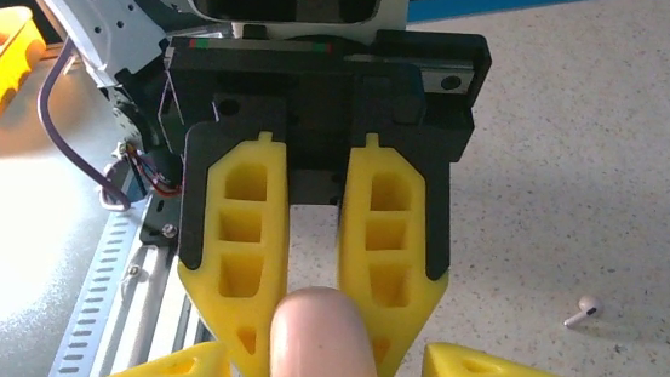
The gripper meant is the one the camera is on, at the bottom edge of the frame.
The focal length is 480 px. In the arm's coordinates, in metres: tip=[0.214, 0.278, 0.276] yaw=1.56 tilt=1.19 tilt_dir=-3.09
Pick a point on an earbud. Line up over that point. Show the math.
Earbud: pixel (590, 306)
Going straight down, the gripper lands at: (326, 366)
Error right in the picture ≈ 0.159 m
Error up in the picture ≈ 0.129 m
Picture right, in the arm's axes = (cos(yaw), sin(yaw)) = (cos(1.56), sin(1.56)) = (0.011, 1.000)
Picture up, in the arm's axes = (-sin(yaw), cos(yaw)) = (-1.000, 0.011)
Move = error right × picture right + error up × picture up = 0.159 × (0.011, 1.000) + 0.129 × (-1.000, 0.011) = (-0.127, 0.160) m
Goal = tip + move = (0.214, 0.278) + (-0.127, 0.160) = (0.087, 0.438) m
Length of the move = √((-0.127)² + 0.160²) = 0.204 m
Already lined up (within 0.02 m)? 0.204 ≥ 0.02, so no
